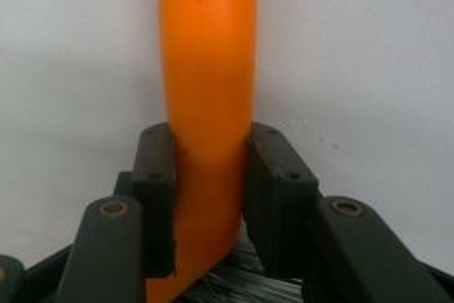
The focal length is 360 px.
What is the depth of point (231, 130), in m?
0.085
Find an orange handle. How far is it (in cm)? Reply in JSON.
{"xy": [207, 43], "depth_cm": 7.9}
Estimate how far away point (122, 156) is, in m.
0.118
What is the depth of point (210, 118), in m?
0.084
